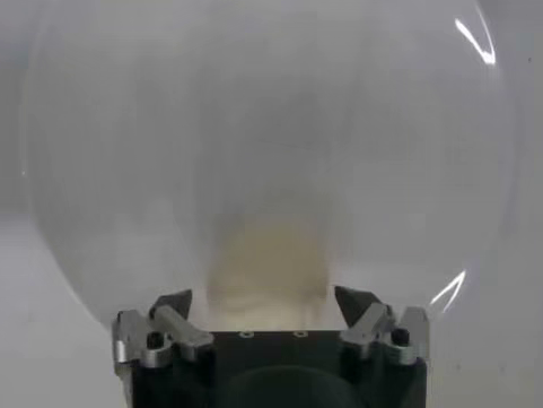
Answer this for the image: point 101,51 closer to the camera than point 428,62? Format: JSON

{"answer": true}

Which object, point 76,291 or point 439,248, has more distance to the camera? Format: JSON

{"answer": "point 439,248"}

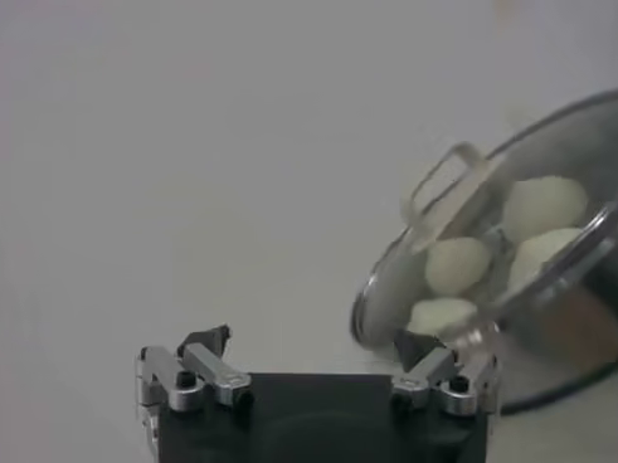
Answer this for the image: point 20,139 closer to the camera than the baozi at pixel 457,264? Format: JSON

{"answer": false}

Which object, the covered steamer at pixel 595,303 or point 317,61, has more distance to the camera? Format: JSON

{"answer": "point 317,61"}

